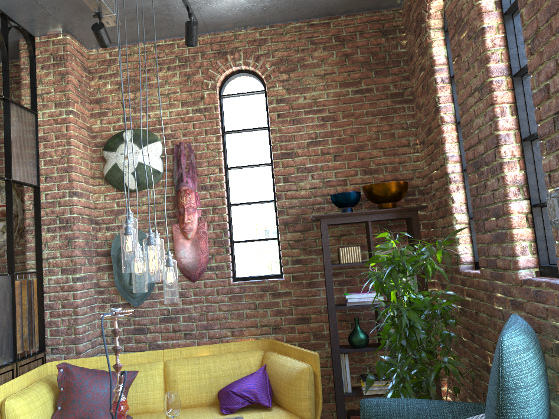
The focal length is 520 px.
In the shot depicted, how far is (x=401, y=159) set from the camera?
13.7ft

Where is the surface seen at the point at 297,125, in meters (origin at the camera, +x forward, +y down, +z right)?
(4.24, -0.69, 0.15)

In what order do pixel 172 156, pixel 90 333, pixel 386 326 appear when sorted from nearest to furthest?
pixel 386 326
pixel 90 333
pixel 172 156

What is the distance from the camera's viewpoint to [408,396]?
2.71 m

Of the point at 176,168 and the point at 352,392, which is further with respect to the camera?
the point at 176,168

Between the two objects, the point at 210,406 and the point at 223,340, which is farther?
the point at 223,340

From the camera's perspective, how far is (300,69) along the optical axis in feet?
14.0

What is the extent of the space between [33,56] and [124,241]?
2.37m

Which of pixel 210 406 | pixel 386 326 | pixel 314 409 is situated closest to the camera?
pixel 386 326

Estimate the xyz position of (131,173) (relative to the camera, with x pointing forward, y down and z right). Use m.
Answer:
(4.15, -0.29, -1.21)

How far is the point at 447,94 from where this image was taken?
3.52m

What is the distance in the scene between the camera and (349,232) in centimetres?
414

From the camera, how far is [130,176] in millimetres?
4158

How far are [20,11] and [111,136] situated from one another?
1.17 metres

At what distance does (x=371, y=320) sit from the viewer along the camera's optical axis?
4.09m

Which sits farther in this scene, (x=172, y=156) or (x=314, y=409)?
(x=172, y=156)

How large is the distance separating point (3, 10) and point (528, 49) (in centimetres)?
340

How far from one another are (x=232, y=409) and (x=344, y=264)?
1253 millimetres

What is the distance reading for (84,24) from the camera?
3934mm

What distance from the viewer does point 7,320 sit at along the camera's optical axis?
11.2 ft

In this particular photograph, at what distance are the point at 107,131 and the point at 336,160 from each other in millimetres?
1944

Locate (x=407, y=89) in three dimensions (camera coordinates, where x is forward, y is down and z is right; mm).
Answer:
(4221, -954, 1014)

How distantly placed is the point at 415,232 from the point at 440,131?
28.9 inches
